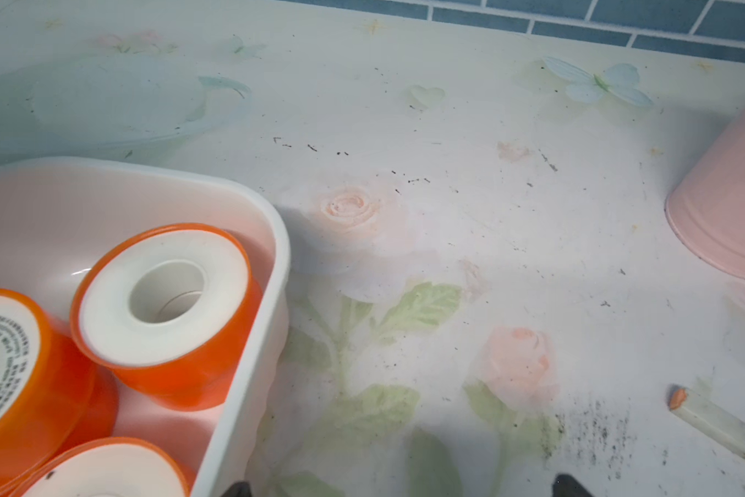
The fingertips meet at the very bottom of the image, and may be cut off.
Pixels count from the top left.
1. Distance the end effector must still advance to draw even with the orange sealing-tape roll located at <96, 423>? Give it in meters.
0.057
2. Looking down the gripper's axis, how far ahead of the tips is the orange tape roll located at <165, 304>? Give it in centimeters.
9.5
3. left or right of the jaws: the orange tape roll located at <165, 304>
left
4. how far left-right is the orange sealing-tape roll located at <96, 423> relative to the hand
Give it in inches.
left by 5.2
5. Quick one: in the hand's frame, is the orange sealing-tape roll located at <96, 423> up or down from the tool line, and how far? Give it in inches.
down by 1.5
